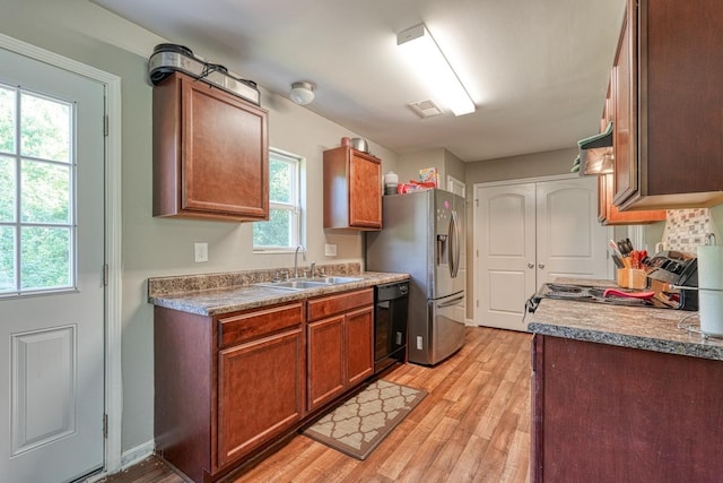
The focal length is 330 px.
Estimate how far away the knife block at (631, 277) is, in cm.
212.1
